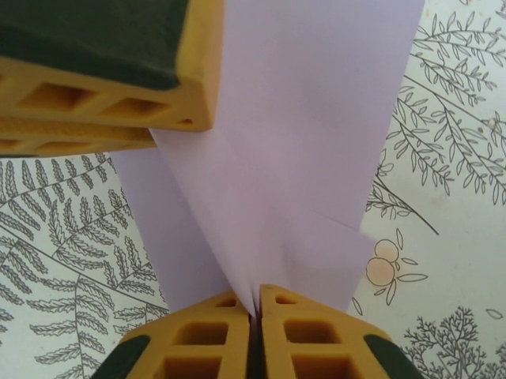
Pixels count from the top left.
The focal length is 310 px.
horizontal and vertical TCP correction for the paper at (x=274, y=181) = Right 0.3 inches; up 1.0 inches.
TCP to the paper at (x=274, y=181) along tool axis = 1.2 inches.
